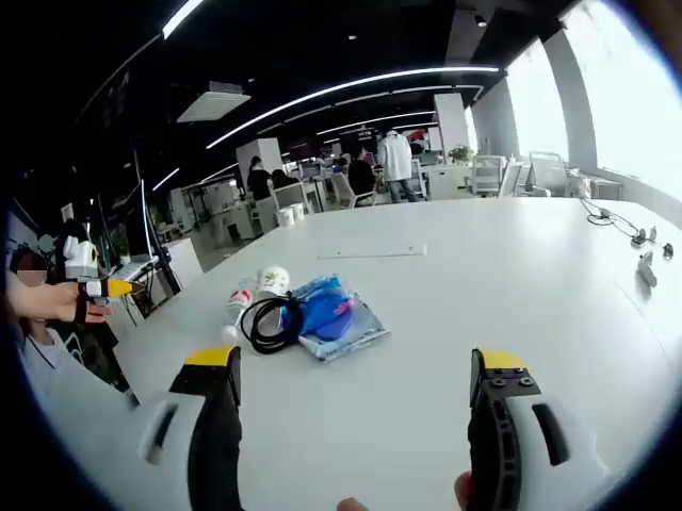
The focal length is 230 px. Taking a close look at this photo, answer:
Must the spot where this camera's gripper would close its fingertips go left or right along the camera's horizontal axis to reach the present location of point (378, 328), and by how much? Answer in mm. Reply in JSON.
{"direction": "right", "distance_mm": 26}

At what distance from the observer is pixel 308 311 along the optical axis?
1.171 ft

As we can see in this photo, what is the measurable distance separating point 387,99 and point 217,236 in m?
5.120

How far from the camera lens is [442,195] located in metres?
2.885

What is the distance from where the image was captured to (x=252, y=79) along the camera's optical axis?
2.186m

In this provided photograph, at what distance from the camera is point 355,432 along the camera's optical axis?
17.7 centimetres

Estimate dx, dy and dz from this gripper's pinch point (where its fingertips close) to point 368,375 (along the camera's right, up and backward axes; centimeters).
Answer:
(0.7, -9.0, -12.0)

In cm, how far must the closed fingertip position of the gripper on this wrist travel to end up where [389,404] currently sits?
13.2

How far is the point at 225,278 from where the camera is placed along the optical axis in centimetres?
63.1

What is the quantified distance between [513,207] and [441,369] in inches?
32.41

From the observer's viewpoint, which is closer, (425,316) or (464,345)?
(464,345)

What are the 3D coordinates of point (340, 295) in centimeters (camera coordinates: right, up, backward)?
(-2.1, -6.4, -36.8)

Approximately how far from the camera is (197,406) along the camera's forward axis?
53 millimetres

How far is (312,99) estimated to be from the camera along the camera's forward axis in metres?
3.898

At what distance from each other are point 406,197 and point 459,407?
279.1cm

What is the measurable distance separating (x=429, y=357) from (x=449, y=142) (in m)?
5.613

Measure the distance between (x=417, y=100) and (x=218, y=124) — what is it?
4.684 meters

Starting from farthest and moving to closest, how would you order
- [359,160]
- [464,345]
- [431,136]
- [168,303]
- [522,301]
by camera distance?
[431,136] → [359,160] → [168,303] → [522,301] → [464,345]

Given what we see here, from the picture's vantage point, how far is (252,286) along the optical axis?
0.418 m

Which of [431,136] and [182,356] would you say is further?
[431,136]

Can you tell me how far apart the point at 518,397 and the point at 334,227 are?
87.5 cm

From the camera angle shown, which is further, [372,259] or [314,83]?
[314,83]

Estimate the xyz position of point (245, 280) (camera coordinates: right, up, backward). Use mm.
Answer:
(-226, -50, -433)

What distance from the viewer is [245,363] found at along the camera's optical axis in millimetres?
291

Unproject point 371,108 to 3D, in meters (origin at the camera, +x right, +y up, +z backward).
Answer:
(0.476, 3.848, -4.864)

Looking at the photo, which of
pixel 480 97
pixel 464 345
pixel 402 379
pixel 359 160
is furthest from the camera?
pixel 480 97

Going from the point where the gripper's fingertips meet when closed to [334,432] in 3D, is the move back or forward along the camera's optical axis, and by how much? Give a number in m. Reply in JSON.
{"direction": "forward", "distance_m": 0.052}
